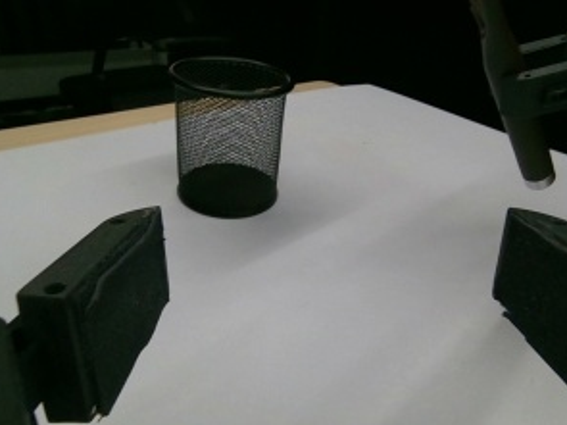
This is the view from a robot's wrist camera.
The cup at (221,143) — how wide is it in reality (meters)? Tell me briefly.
The breadth of the cup at (221,143) is about 0.075 m.
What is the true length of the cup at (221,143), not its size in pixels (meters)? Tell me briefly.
The longest side of the cup at (221,143) is approximately 0.128 m.
